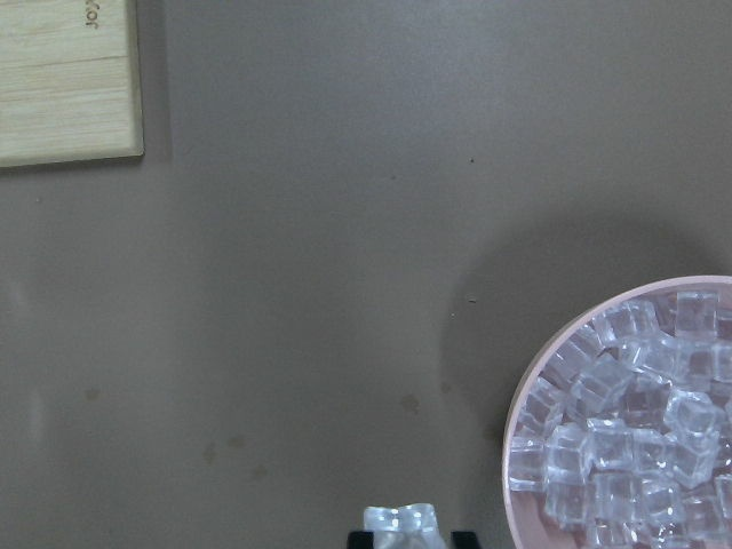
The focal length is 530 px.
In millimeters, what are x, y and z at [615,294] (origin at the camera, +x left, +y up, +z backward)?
(-167, -15, -355)

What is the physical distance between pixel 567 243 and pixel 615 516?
0.549 feet

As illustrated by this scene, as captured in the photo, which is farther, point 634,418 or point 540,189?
point 540,189

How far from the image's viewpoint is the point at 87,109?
0.36 meters

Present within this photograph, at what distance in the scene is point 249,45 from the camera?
0.37 meters

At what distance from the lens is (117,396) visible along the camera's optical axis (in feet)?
1.24

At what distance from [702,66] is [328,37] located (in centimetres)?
25.1

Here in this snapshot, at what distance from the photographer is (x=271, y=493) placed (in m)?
0.37

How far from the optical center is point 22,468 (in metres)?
0.38

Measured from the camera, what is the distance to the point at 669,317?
0.910 ft

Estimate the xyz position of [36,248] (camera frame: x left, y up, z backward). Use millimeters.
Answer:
(239, 17, -381)

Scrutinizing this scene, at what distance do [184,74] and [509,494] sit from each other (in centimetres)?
33.9

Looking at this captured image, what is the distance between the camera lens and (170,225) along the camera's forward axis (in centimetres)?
37.4

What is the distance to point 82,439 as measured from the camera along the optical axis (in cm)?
37.9

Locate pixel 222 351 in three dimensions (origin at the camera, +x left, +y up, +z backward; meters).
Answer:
(0.102, -0.056, -0.372)

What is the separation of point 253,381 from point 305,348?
0.145ft

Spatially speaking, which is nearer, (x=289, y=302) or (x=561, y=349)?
(x=561, y=349)

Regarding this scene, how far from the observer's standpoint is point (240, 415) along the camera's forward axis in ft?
1.22

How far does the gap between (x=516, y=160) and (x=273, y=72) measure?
0.585 feet

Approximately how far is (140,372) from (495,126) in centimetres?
30.2
